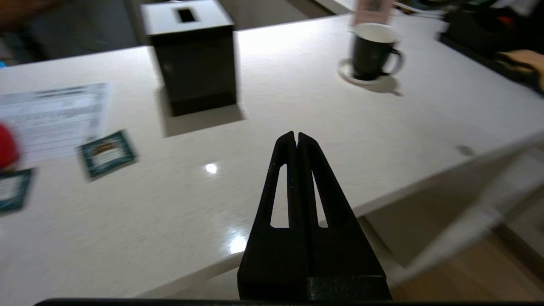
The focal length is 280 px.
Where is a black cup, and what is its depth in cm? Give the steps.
Position in the image: (375, 34)
Edge pixels: (378, 24), (378, 77)
Size in pixels = 77 − 24 = 53 px
Physical size ≈ 11.0 cm
Distance from the camera = focal length × physical size / size in pixels = 280 × 11.0 / 53 = 58.1 cm
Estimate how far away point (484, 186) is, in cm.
73.3
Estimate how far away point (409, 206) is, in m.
1.011
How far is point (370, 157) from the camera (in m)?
0.466
